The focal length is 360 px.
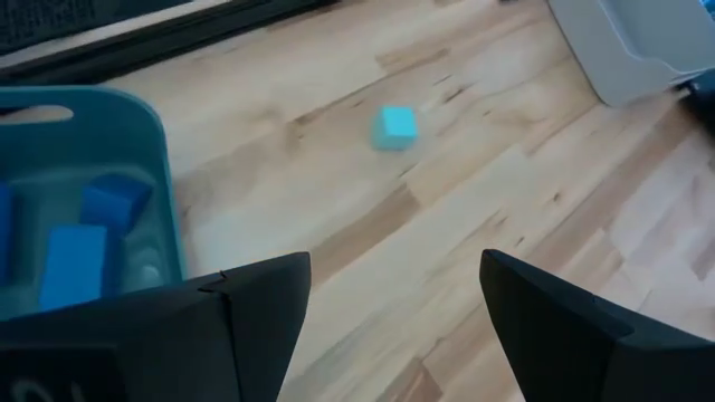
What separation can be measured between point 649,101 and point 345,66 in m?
0.438

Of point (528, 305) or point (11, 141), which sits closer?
point (528, 305)

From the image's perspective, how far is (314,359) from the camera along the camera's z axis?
271 mm

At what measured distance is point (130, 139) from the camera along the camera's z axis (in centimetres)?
23.8

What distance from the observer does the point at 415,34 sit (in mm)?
395

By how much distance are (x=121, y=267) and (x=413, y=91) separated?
11.79 inches

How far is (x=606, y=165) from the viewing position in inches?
17.01

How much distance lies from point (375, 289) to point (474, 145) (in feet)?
0.610

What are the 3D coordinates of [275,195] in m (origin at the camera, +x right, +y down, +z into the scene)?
(-0.070, -0.007, 0.297)

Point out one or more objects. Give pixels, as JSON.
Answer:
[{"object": "bin", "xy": [156, 156]}]

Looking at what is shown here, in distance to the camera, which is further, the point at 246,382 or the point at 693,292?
the point at 693,292

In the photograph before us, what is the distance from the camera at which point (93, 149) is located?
0.242m

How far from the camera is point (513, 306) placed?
0.086 meters

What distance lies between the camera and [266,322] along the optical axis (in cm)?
7.3

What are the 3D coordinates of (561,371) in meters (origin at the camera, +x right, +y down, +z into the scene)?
(0.039, 0.032, 0.070)

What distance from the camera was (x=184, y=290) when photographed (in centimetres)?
6.4

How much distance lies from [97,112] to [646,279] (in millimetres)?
530

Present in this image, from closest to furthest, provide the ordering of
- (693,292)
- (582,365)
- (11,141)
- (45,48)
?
(582,365) → (11,141) → (45,48) → (693,292)
